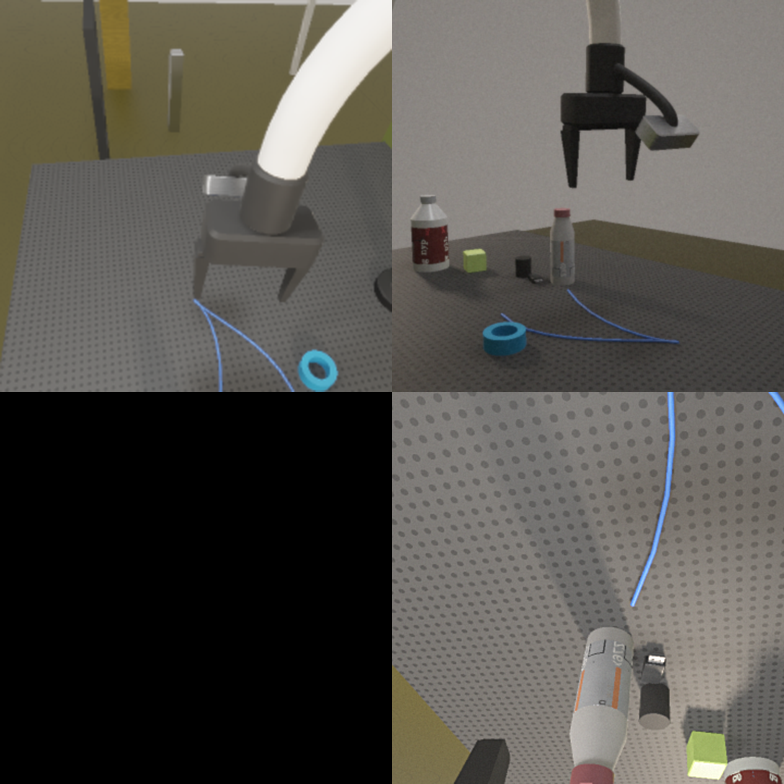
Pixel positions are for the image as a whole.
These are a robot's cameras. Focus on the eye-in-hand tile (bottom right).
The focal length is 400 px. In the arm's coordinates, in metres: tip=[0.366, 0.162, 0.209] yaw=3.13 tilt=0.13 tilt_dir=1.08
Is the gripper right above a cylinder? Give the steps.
Cylinder: at (655, 706)
Spot straight below the gripper: (669, 454)
Error right in the picture ≈ -0.004 m
Error up in the picture ≈ -0.239 m
Picture right, in the arm's axes = (cos(yaw), sin(yaw)) = (cos(3.13), sin(3.13)) = (-1.000, 0.012)
Picture up, in the arm's axes = (-sin(yaw), cos(yaw)) = (-0.012, -1.000)
Move = error right * picture right + error up * picture up = -0.004 * (-1.000, 0.012) + (-0.239) * (-0.012, -1.000) = (0.007, 0.239) m
Target = tip + move = (0.366, 0.162) + (0.007, 0.239) = (0.373, 0.401) m
Length of the move = sqrt(0.007^2 + 0.239^2) = 0.239 m
Lined up (within 0.02 m)? 0.239 >= 0.02, so no
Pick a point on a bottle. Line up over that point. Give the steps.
Bottle: at (601, 706)
Spot straight below the gripper: (669, 454)
Error right in the picture ≈ -0.044 m
Error up in the picture ≈ -0.161 m
Picture right, in the arm's axes = (cos(yaw), sin(yaw)) = (cos(3.13), sin(3.13)) = (-1.000, 0.012)
Picture up, in the arm's axes = (-sin(yaw), cos(yaw)) = (-0.012, -1.000)
Move = error right * picture right + error up * picture up = -0.044 * (-1.000, 0.012) + (-0.161) * (-0.012, -1.000) = (0.046, 0.160) m
Target = tip + move = (0.366, 0.162) + (0.046, 0.160) = (0.412, 0.322) m
Length of the move = sqrt(0.046^2 + 0.160^2) = 0.166 m
Lined up already (within 0.02 m)? 0.166 >= 0.02, so no
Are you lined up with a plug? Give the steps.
Plug: at (653, 667)
Spot straight below the gripper: (669, 454)
Error right in the picture ≈ -0.007 m
Error up in the picture ≈ -0.203 m
Picture right, in the arm's axes = (cos(yaw), sin(yaw)) = (cos(3.13), sin(3.13)) = (-1.000, 0.012)
Picture up, in the arm's axes = (-sin(yaw), cos(yaw)) = (-0.012, -1.000)
Move = error right * picture right + error up * picture up = -0.007 * (-1.000, 0.012) + (-0.203) * (-0.012, -1.000) = (0.009, 0.203) m
Target = tip + move = (0.366, 0.162) + (0.009, 0.203) = (0.375, 0.365) m
Length of the move = sqrt(0.009^2 + 0.203^2) = 0.203 m
Lined up (within 0.02 m)? 0.203 >= 0.02, so no
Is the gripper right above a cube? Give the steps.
Cube: at (706, 755)
Spot straight below the gripper: (669, 454)
Error right in the picture ≈ 0.054 m
Error up in the picture ≈ -0.330 m
Picture right, in the arm's axes = (cos(yaw), sin(yaw)) = (cos(3.13), sin(3.13)) = (-1.000, 0.012)
Picture up, in the arm's axes = (-sin(yaw), cos(yaw)) = (-0.012, -1.000)
Move = error right * picture right + error up * picture up = 0.054 * (-1.000, 0.012) + (-0.330) * (-0.012, -1.000) = (-0.050, 0.331) m
Target = tip + move = (0.366, 0.162) + (-0.050, 0.331) = (0.316, 0.493) m
Length of the move = sqrt((-0.050)^2 + 0.331^2) = 0.335 m
Lined up (within 0.02 m)? 0.335 >= 0.02, so no
